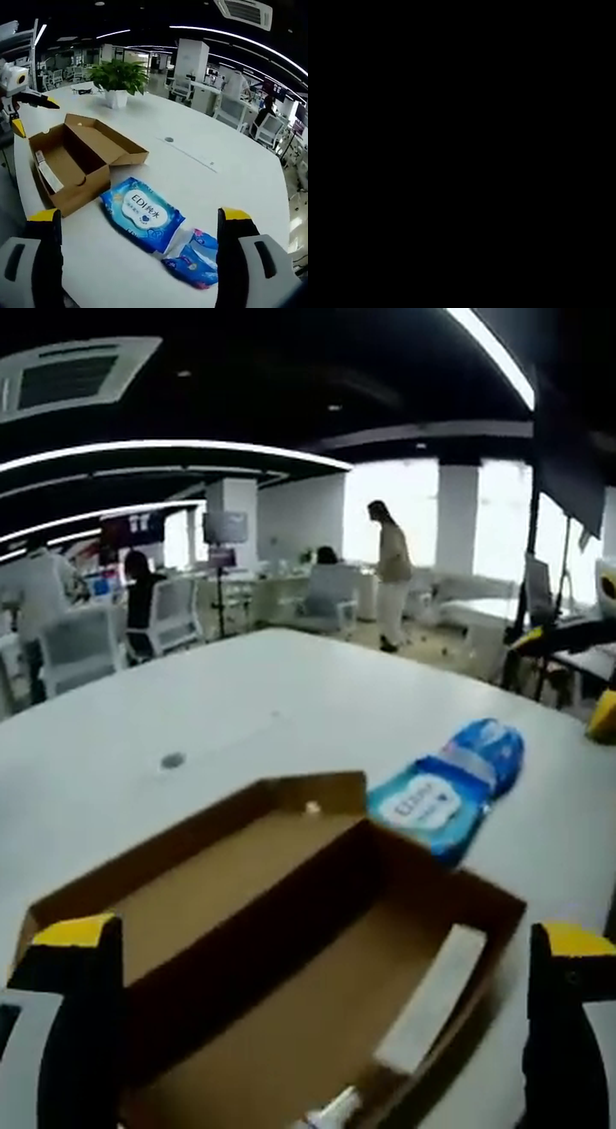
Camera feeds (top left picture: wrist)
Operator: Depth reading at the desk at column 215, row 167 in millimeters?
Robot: 495
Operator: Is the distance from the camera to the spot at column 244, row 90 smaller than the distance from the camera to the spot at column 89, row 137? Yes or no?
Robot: No.
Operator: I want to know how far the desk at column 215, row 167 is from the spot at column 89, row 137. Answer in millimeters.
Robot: 474
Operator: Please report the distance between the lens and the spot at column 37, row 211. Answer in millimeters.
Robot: 229
